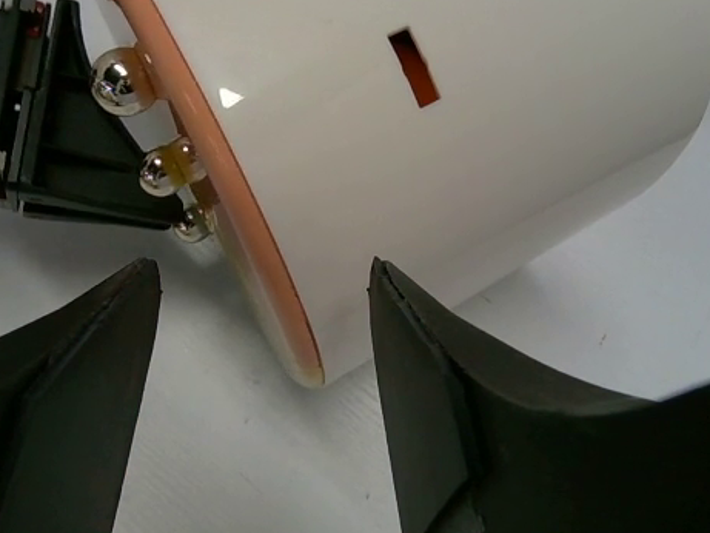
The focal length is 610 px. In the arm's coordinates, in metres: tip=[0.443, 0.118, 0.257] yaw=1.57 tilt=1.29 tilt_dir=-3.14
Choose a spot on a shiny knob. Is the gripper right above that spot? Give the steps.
Shiny knob: pixel (122, 87)
Where the gripper would land: (269, 306)
Gap right in the picture ≈ -0.044 m
Gap up in the picture ≈ 0.060 m
Picture right, in the arm's axes = (cos(yaw), sin(yaw)) = (cos(1.57), sin(1.57)) = (0.001, 1.000)
Picture up, in the arm's axes = (-sin(yaw), cos(yaw)) = (-1.000, 0.001)
Move = gap right × picture right + gap up × picture up = -0.044 × (0.001, 1.000) + 0.060 × (-1.000, 0.001) = (-0.060, -0.044) m
Target = tip + move = (0.443, 0.118) + (-0.060, -0.044) = (0.383, 0.074) m
Distance to move = √((-0.060)² + (-0.044)²) = 0.074 m
Lined up (within 0.02 m)? 0.074 ≥ 0.02, so no
